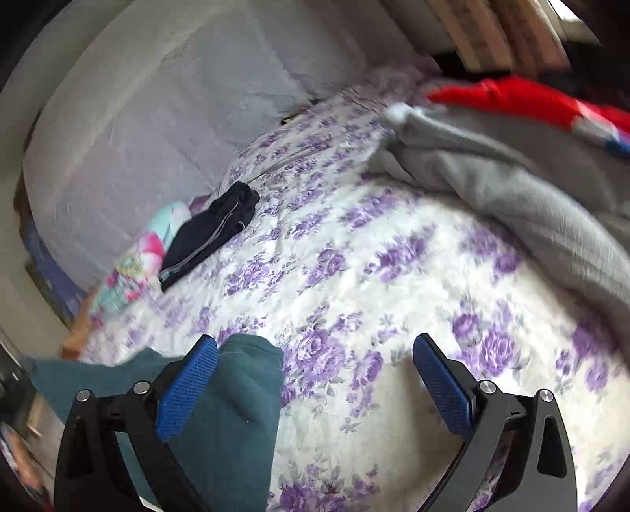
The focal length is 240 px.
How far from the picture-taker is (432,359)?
0.291 feet

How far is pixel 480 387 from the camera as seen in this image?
6.2 cm

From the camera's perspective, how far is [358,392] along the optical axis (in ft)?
0.384

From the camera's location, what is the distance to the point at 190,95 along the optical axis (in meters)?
0.581

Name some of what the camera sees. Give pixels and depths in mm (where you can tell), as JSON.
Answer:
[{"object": "grey garment", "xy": [512, 181], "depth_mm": 124}, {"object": "teal pants", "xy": [236, 414]}, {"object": "sheet", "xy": [354, 276], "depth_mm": 192}]

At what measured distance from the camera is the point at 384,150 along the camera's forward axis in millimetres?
286

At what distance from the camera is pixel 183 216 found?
77.5 cm

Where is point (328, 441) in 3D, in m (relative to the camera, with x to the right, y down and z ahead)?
(0.006, 0.090, 0.103)

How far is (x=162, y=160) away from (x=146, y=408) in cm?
94.5

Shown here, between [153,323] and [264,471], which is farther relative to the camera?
[153,323]

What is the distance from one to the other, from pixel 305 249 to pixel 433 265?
0.148 metres

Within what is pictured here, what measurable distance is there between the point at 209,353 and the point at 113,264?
4.054ft

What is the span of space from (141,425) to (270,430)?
0.092 meters

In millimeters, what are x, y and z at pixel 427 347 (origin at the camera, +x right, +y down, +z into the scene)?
(49, 35, 95)

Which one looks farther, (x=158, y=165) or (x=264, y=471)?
(x=158, y=165)

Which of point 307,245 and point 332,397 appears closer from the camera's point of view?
point 332,397

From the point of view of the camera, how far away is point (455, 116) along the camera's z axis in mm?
186

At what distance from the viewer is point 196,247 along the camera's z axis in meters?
0.449
